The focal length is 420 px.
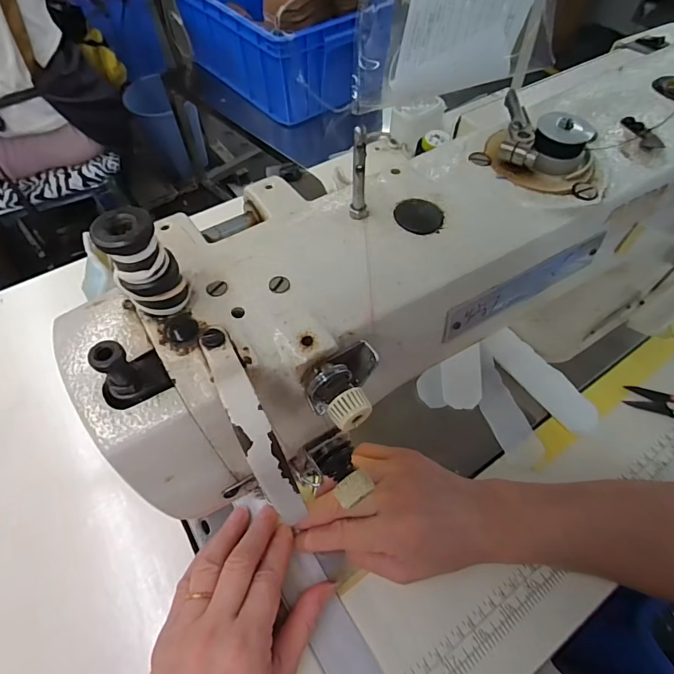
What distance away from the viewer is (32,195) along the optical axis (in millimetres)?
1054

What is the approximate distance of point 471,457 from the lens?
35.6 centimetres

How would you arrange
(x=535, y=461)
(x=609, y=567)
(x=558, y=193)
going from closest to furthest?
(x=558, y=193), (x=609, y=567), (x=535, y=461)

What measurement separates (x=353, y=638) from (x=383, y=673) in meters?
0.03

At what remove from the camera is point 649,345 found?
423mm

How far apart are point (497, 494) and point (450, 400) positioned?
101 mm

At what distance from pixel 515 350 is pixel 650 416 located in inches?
5.05

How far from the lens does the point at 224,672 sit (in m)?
0.23

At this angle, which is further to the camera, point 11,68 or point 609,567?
point 11,68

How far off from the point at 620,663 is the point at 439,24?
0.90m

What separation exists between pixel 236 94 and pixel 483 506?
1.32 m

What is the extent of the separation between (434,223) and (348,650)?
279 millimetres

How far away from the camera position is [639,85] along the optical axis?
0.24 m

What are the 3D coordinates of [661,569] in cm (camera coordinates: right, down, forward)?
(21.2, 15.2, 26.8)

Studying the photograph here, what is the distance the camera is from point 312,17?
3.357 ft

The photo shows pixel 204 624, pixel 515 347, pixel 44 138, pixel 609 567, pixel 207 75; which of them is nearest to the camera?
pixel 204 624

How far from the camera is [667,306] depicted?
13.95 inches

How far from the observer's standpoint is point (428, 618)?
0.28 m

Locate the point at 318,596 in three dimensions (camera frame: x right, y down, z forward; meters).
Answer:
(-0.012, 0.174, 0.280)

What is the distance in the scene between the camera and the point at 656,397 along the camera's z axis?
37.4 centimetres

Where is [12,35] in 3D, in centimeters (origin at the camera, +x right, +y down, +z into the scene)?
(-65.7, -61.0, 86.6)

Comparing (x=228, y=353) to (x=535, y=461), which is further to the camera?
(x=535, y=461)

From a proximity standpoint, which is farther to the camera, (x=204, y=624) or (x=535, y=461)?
(x=535, y=461)
